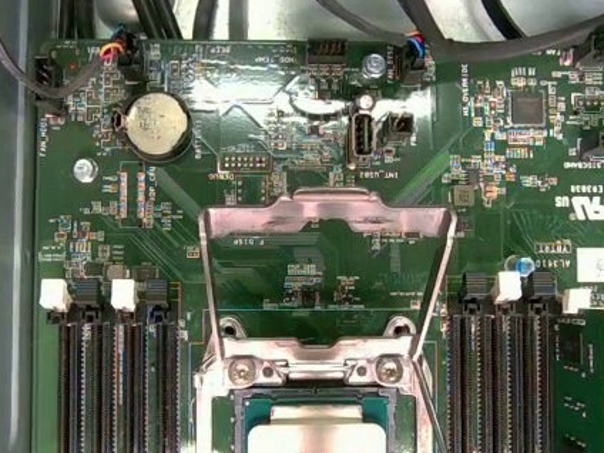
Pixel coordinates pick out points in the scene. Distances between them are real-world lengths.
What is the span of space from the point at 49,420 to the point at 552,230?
0.175m

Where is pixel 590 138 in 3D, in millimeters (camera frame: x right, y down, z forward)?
(98, -30, 193)

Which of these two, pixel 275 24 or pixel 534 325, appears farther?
pixel 275 24

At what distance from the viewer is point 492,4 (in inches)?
7.86

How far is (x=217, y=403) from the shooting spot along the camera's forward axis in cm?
17.5

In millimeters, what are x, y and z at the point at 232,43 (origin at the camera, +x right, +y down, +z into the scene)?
(-23, -60, 191)

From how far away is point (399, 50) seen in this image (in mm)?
191

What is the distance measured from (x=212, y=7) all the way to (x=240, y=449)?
0.153 m

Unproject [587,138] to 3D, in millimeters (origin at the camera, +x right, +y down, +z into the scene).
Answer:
(97, -30, 192)

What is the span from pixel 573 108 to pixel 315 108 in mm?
88

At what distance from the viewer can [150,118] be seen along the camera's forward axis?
18.0cm

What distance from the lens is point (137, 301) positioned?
169 mm

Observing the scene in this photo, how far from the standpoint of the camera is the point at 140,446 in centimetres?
17.3

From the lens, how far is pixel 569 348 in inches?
6.65

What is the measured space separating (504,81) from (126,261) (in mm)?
140

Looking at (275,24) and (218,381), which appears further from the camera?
(275,24)

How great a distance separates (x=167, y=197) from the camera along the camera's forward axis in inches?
7.25

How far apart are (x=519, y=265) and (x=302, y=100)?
3.48 inches

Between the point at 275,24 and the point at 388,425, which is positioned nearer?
the point at 388,425

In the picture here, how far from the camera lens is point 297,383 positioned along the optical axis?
17.4 cm

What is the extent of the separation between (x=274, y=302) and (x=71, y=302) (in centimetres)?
6.2
